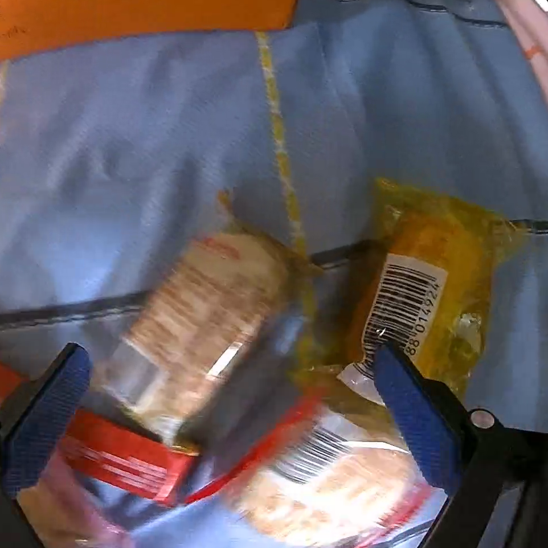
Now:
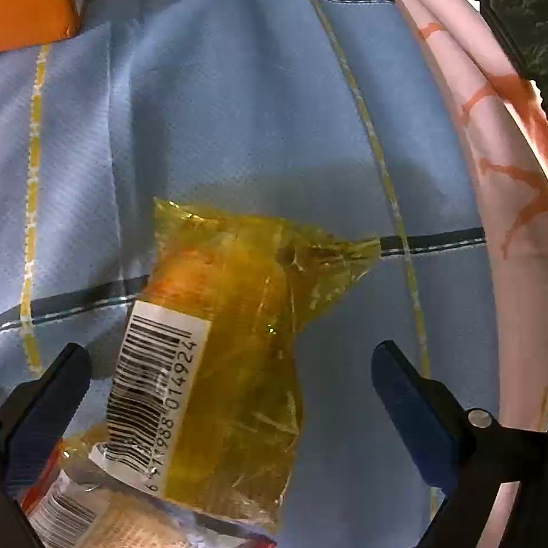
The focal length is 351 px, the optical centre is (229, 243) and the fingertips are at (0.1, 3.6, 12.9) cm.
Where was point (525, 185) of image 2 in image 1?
out of view
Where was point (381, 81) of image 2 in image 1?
[508, 97]
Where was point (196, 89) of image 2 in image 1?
[394, 93]
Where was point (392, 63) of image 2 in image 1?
[514, 82]
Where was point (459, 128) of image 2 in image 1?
out of view
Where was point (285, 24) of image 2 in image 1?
[440, 41]
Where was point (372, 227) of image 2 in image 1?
[515, 212]
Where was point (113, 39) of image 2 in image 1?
[322, 38]
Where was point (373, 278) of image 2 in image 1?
[522, 250]
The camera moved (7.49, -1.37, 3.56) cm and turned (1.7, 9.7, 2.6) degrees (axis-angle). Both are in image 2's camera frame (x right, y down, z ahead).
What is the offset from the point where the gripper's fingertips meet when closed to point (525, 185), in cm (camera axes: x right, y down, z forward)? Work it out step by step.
Same point in image 1: out of view, so can't triangulate
Estimated depth ≈ 17.3 cm
Right of the camera ≈ 20.2 cm
Down from the camera ≈ -4.0 cm
From the fingertips = (right, down, depth) - fingertips = (20.2, -4.0, 17.3) - (0.1, 3.6, 12.9) = (20.1, -7.6, 4.4) cm
Is that point where the fingertips would close? no
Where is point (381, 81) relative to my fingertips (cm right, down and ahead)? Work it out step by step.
Same point in image 1: (508, 97)
Lens distortion: too large to triangulate
Estimated depth ≈ 17.1 cm
Right of the camera ≈ 8.7 cm
Down from the camera ≈ -9.3 cm
From the fingertips = (right, down, depth) - fingertips = (8.7, -9.3, 17.1) - (0.1, 3.6, 12.9) = (8.6, -12.9, 4.2) cm
Is that point where the fingertips would close? no
